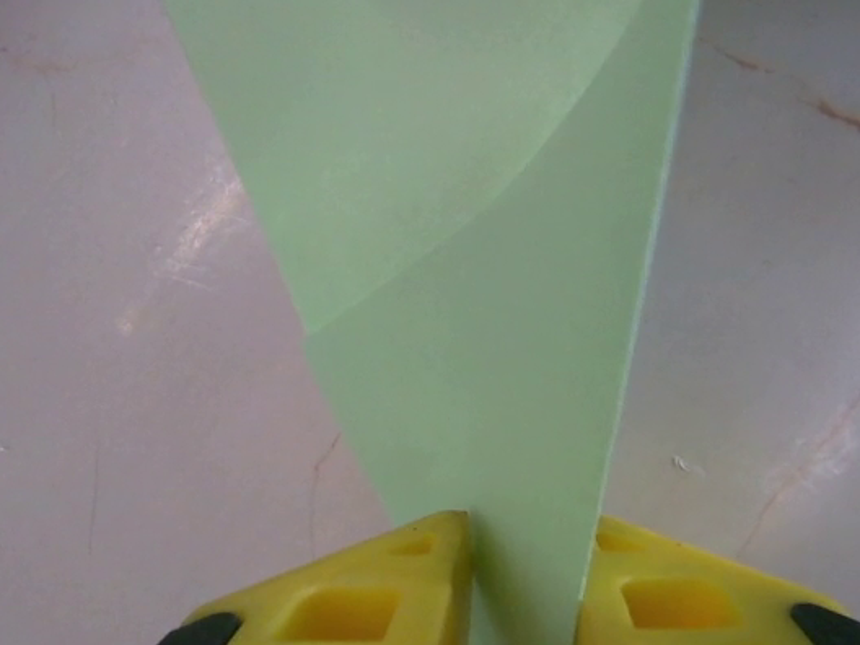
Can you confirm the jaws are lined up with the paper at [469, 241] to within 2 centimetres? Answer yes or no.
No.
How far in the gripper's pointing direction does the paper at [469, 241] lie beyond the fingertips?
3.2 centimetres.
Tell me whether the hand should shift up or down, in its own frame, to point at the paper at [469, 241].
Up.
